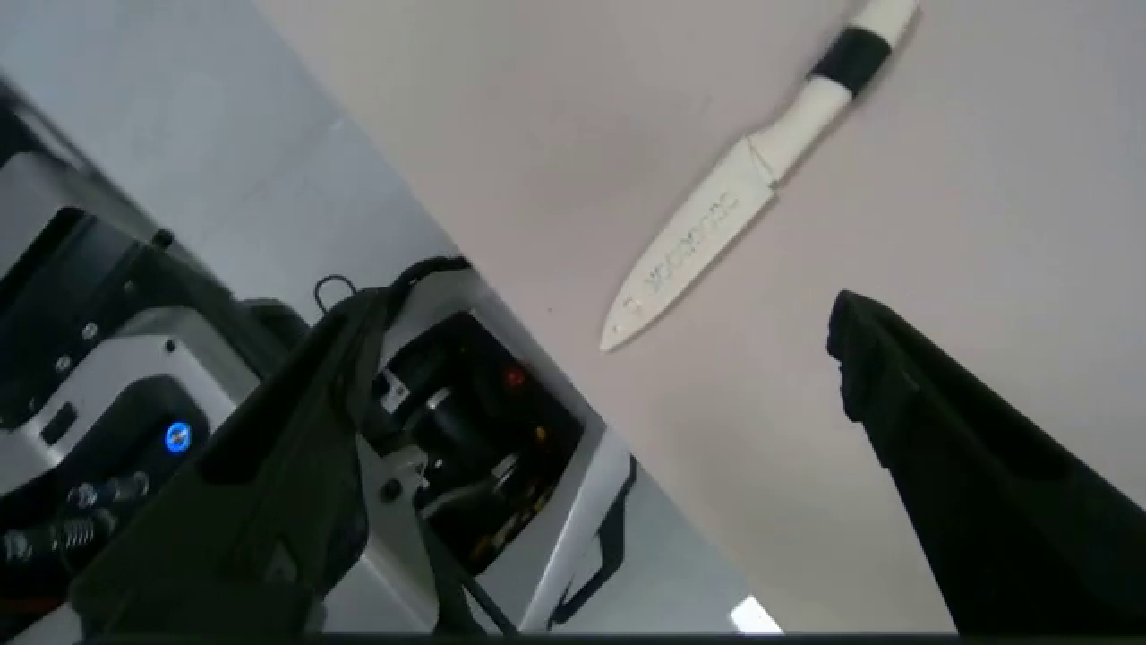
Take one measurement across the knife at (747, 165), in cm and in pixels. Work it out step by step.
Real size ~ 2.7 cm
Opposite edges: (729, 149), (775, 189)
Size in the image = sqrt((775 - 729)**2 + (189 - 149)**2) = 61 px
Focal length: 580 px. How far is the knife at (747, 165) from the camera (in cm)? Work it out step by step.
Depth = focal length * real size / size in the image = 580 * 2.7 / 61 = 25.7 cm
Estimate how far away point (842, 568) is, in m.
0.245
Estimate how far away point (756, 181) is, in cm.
25.3
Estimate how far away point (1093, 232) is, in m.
0.227
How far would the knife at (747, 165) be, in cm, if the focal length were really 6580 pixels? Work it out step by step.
Depth = focal length * real size / size in the image = 6580 * 2.7 / 61 = 291.2 cm
